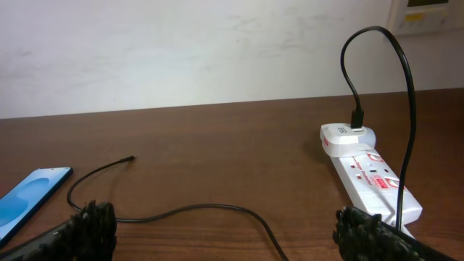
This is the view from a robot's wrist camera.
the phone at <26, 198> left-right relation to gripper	Left
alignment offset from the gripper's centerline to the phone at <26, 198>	0.31m left, then 0.17m down
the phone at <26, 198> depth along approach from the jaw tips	0.21m
